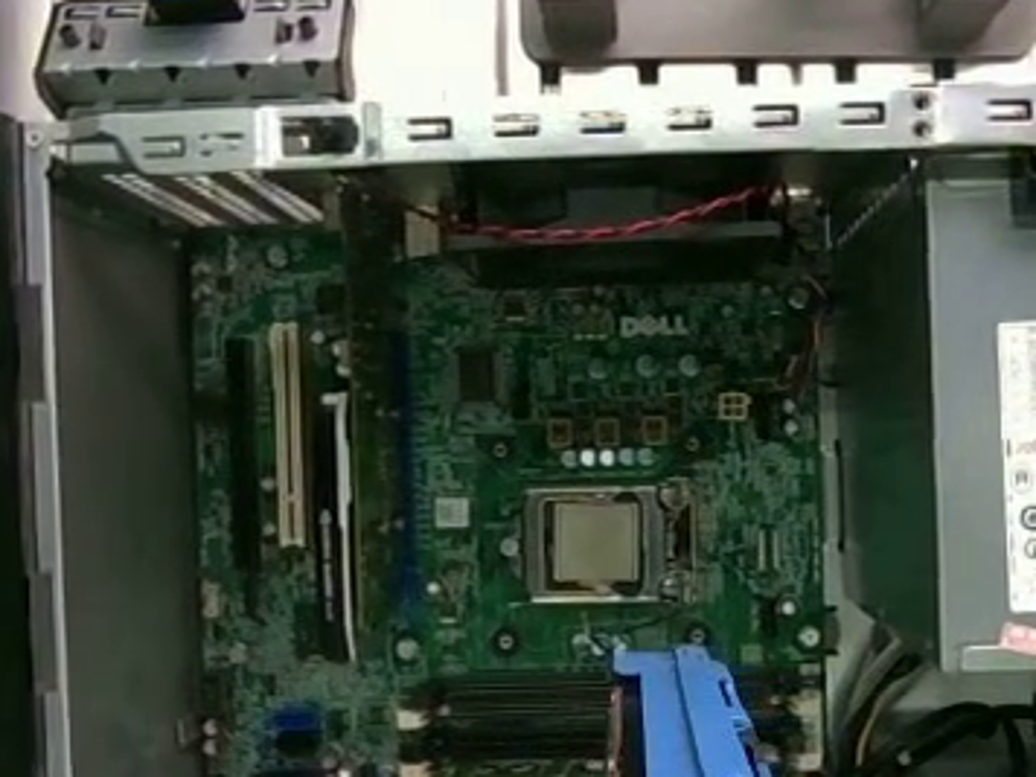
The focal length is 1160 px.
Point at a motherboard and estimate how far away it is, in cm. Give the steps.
Location: (475, 484)
Edges: (201, 528), (821, 506)
Size in pixels = √((821 − 201)² + (528 − 506)²) = 620 px
Actual size ≈ 24.1 cm
Depth = focal length × actual size / size in pixels = 1160 × 24.1 / 620 = 45.1 cm
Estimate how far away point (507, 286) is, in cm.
39.3
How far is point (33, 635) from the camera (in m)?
0.297
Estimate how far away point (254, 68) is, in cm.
32.9
